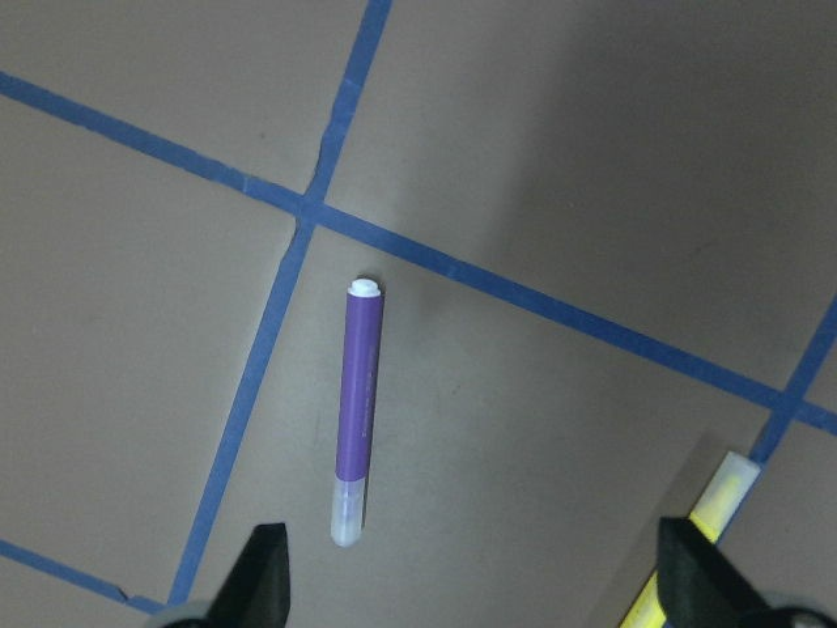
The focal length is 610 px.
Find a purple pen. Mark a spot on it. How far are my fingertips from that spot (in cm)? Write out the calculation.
Where the fingertips would meet: pixel (469, 534), depth ≈ 16.0 cm
Purple pen: pixel (364, 301), depth ≈ 27.5 cm
Forward = object depth - fingertip depth = 27.5 - 16.0 = 11.5 cm
Right of the fingertips ≈ -3.9 cm
Down from the fingertips ≈ -6.4 cm
Straight-line distance = sqrt(forward^2 + right^2 + down^2) = sqrt(11.5^2 + (-3.9)^2 + (-6.4)^2) = 13.7 cm
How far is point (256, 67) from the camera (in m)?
0.266
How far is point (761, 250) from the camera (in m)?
0.270
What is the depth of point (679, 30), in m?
0.252
